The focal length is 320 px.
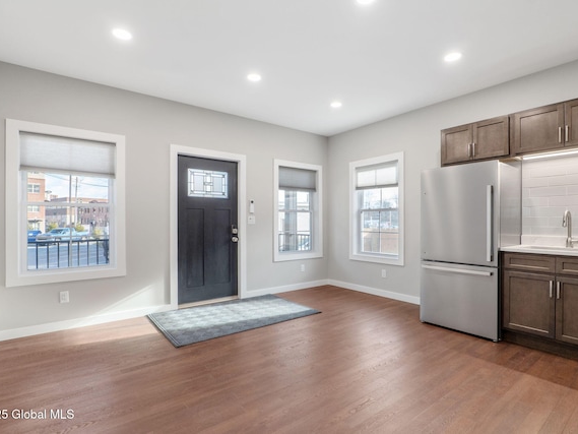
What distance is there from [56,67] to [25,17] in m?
0.87

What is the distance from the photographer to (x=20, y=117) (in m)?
3.36

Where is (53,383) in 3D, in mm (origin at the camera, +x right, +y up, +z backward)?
(-1757, -1243, -2430)

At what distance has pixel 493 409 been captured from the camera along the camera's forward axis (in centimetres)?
205

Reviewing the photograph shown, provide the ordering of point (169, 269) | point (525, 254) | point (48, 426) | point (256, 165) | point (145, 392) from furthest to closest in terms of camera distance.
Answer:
point (256, 165) > point (169, 269) > point (525, 254) > point (145, 392) > point (48, 426)

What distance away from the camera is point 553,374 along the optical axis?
8.18 feet

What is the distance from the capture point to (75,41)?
2904 mm

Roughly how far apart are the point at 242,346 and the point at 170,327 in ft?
3.22

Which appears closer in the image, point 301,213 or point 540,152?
point 540,152

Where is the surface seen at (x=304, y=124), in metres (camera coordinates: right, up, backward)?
(0.26, 1.53, -5.32)

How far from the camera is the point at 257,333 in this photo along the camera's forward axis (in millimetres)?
3447

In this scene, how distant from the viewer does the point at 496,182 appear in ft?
10.4

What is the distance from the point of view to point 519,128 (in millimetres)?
3213

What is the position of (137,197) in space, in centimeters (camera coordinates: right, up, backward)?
(-188, 24, -403)

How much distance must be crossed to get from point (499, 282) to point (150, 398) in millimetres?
3254

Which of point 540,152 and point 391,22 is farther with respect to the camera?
point 540,152

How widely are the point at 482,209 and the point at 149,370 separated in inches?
135

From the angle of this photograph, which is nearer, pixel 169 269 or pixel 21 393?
pixel 21 393

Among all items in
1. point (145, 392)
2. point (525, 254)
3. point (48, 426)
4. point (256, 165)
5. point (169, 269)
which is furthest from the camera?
point (256, 165)

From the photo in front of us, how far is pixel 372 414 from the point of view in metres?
2.01

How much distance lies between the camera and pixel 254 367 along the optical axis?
267cm

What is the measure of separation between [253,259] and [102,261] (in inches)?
80.9

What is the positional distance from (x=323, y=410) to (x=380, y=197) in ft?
12.4
